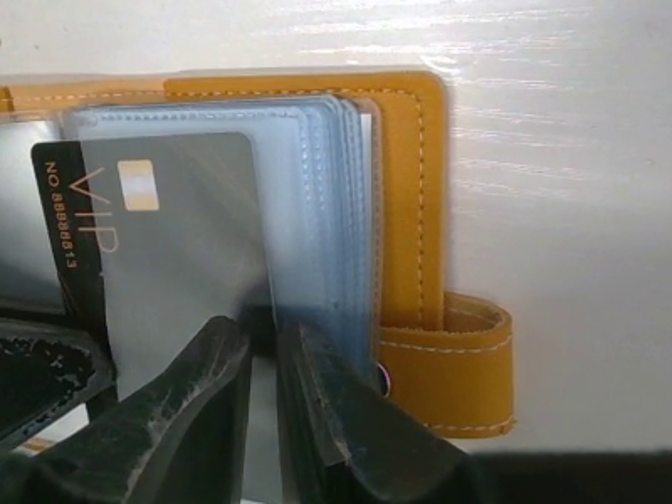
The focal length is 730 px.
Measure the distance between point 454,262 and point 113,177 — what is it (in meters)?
0.073

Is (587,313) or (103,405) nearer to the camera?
(587,313)

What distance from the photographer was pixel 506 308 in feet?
0.468

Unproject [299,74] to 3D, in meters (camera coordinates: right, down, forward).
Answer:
(-0.007, -0.035, 0.143)

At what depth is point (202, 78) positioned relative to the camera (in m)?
0.151

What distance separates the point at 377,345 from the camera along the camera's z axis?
14.6 centimetres

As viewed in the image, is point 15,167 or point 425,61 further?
point 15,167

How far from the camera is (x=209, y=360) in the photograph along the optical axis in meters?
0.115

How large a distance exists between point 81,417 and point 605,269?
13.1 centimetres

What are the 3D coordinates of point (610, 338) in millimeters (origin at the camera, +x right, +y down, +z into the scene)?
(50, 16, 137)

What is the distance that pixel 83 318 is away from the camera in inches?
6.59

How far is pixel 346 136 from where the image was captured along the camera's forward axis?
136 millimetres

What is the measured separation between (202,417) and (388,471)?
29mm

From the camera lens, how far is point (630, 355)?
0.449 feet

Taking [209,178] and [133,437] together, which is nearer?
[133,437]

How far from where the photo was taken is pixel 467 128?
0.135 m

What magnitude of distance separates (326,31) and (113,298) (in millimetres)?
76
